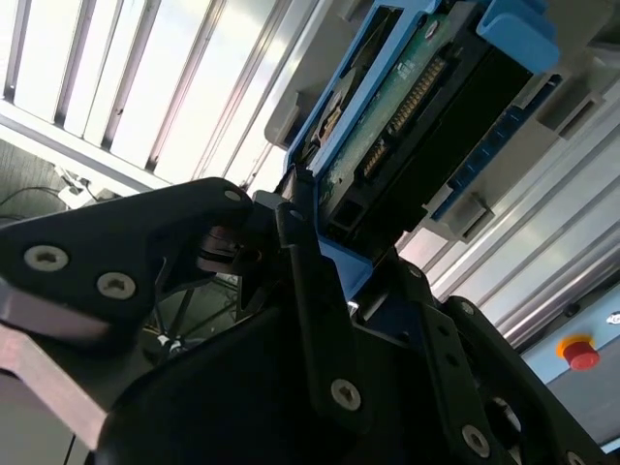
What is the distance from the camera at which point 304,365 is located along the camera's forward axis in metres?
0.068

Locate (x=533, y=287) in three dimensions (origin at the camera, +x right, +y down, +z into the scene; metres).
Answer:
(0.237, 0.060, 0.402)

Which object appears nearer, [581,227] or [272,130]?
[272,130]

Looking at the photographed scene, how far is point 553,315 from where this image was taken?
0.420 meters

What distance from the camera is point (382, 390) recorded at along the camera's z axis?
3.09 inches

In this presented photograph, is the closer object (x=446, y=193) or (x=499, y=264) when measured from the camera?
(x=446, y=193)

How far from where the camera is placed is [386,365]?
0.281 ft

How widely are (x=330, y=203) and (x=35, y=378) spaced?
3.59 inches

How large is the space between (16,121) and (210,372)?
362mm

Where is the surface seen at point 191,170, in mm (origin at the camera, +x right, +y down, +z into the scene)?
(-104, -54, 342)

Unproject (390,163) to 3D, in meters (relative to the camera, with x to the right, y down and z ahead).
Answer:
(0.025, -0.020, 0.116)

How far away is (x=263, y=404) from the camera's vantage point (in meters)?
0.064

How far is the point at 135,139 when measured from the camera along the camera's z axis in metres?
0.328

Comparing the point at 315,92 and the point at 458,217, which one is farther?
the point at 458,217

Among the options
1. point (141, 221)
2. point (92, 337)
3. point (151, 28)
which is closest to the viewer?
point (92, 337)

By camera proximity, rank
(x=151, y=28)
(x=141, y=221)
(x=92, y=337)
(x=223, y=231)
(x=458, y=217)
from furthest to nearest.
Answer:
(x=458, y=217) → (x=151, y=28) → (x=223, y=231) → (x=141, y=221) → (x=92, y=337)

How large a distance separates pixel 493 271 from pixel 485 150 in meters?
0.149

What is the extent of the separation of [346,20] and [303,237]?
0.214m

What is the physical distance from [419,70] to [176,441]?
0.107 meters

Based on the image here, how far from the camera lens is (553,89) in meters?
0.264

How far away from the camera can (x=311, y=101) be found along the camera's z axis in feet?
0.976

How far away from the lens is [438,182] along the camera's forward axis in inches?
4.59

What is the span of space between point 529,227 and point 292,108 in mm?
250
